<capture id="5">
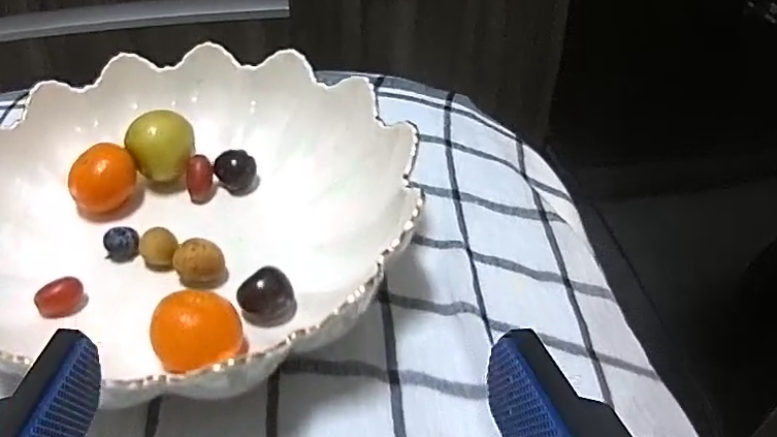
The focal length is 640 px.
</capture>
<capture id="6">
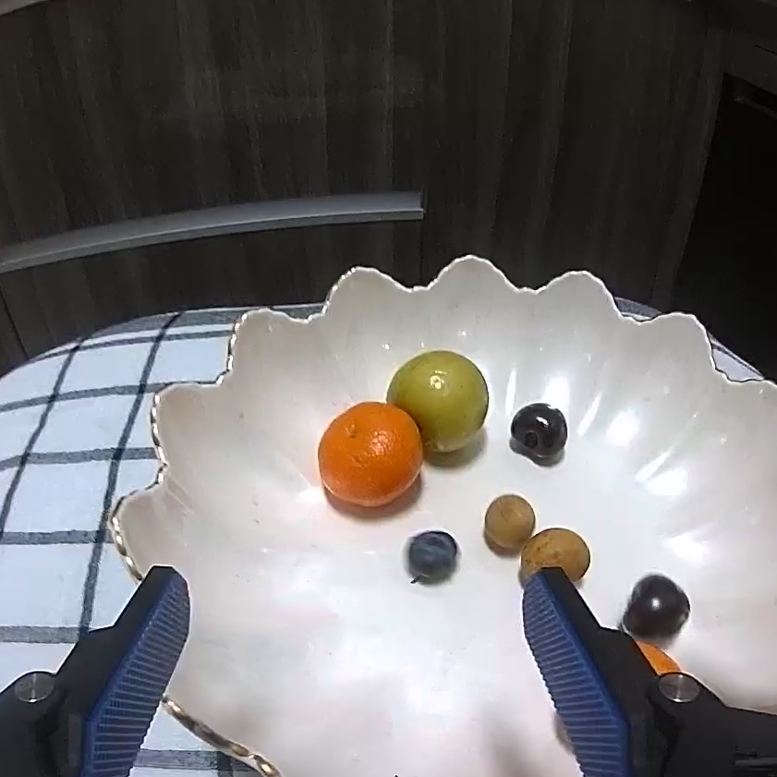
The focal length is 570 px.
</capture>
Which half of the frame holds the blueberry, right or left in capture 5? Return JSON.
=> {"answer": "left"}
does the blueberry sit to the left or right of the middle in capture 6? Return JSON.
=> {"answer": "right"}
